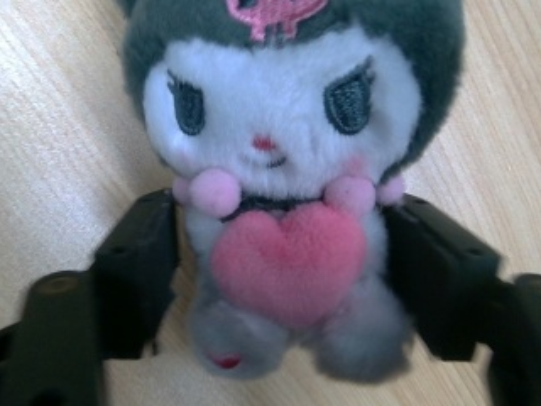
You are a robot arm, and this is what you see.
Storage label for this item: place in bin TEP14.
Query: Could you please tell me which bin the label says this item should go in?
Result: Bin TEP14
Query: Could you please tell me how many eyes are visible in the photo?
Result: There are two eyes visible.
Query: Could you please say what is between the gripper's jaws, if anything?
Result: A plush character toy
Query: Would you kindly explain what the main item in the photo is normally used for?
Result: It is normally used for cuddling, playing with or displaying as a decoration.
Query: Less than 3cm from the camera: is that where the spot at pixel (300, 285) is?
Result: nope
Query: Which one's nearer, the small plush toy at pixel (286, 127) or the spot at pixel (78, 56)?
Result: the small plush toy at pixel (286, 127)
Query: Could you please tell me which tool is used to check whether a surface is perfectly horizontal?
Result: A spirit level
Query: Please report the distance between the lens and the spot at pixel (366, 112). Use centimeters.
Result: 6.7cm
